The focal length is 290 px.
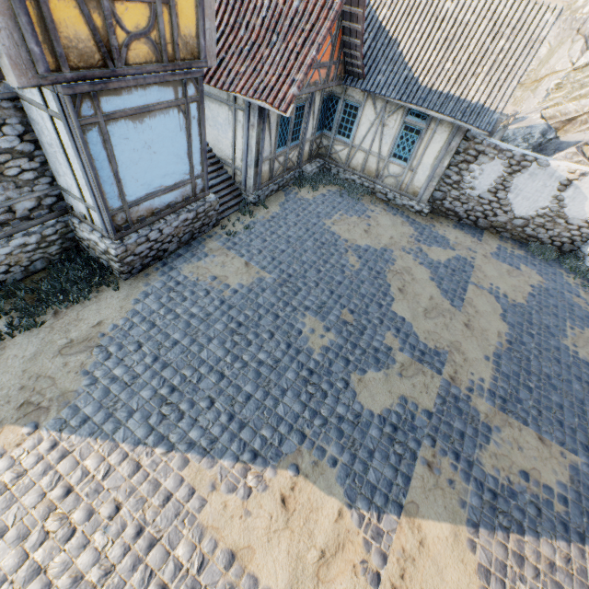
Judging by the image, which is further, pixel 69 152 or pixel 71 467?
pixel 69 152

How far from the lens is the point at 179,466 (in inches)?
193

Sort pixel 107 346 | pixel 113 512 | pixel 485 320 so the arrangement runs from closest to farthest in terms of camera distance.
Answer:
pixel 113 512 → pixel 107 346 → pixel 485 320

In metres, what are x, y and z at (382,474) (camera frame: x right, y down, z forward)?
(1.59, 3.26, 5.34)

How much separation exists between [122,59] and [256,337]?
576 cm

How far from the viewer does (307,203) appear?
36.4 feet

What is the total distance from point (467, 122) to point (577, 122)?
14.8 meters

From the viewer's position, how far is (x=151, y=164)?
6.54 m

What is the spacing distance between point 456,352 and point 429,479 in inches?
129

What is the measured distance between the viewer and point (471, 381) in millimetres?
7008

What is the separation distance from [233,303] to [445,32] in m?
10.9

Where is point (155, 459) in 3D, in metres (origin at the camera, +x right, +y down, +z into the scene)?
(-2.32, 2.75, 4.91)

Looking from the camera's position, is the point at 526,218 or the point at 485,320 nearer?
the point at 485,320

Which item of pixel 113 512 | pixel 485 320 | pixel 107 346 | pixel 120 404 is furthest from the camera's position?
pixel 485 320

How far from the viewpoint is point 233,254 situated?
336 inches

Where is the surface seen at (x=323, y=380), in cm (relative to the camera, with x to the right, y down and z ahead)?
(63, 186, 638)

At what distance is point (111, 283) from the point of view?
711 cm

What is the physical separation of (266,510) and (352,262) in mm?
6723

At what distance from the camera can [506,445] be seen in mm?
6094

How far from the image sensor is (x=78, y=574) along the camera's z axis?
154 inches

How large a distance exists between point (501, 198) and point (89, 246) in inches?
534

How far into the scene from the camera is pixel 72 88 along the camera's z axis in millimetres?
4633

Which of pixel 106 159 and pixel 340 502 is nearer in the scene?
pixel 340 502
